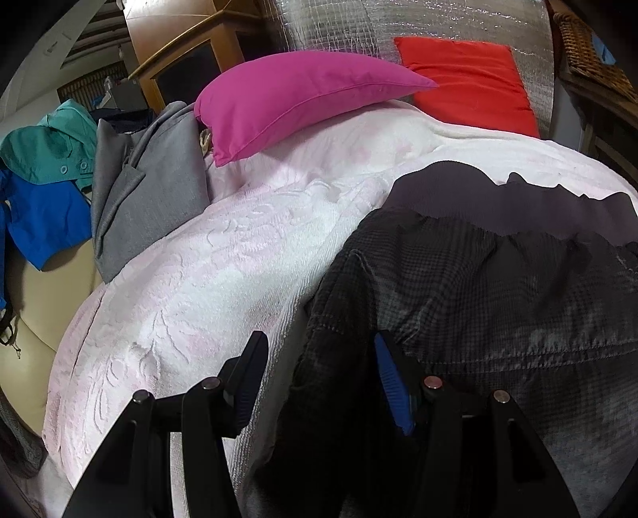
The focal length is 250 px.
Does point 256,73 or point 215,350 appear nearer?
point 215,350

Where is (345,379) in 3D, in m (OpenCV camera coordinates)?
(0.012, 0.047, 0.102)

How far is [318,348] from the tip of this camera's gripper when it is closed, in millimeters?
21

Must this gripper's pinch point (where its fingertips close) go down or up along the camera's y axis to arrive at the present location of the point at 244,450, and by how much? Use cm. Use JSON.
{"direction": "down", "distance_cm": 6.2}

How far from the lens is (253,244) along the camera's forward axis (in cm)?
26.4

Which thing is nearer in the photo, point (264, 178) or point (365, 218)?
point (365, 218)

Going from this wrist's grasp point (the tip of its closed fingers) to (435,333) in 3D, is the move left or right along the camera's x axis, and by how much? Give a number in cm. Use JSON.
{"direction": "right", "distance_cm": 5.4}

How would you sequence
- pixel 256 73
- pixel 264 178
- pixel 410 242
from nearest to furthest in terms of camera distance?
pixel 410 242 → pixel 256 73 → pixel 264 178

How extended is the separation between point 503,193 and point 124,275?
1.728 ft

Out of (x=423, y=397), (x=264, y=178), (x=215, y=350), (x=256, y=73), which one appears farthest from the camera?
(x=264, y=178)

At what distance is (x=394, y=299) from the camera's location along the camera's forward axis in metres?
0.119

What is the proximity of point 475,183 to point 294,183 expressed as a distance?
0.297 metres

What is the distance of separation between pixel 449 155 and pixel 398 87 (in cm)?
14.6

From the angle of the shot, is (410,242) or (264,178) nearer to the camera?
(410,242)

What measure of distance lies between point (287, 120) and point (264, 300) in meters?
0.257

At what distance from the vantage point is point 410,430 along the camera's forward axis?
0.062m

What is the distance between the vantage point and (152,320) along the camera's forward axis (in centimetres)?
22.9

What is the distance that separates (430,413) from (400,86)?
451 millimetres

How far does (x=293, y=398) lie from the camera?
9.7 centimetres

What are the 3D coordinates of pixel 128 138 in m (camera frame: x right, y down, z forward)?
(-0.492, -0.351, 0.416)

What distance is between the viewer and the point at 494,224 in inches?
5.54

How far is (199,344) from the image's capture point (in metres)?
0.188

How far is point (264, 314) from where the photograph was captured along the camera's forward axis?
19.3 centimetres

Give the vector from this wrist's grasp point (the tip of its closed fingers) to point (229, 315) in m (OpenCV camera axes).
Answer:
(-0.077, 0.001, 0.070)

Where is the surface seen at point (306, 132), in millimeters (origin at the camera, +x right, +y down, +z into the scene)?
(-21, -250, 381)

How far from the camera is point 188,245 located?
1.022ft

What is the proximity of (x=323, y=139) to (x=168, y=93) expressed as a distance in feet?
2.334
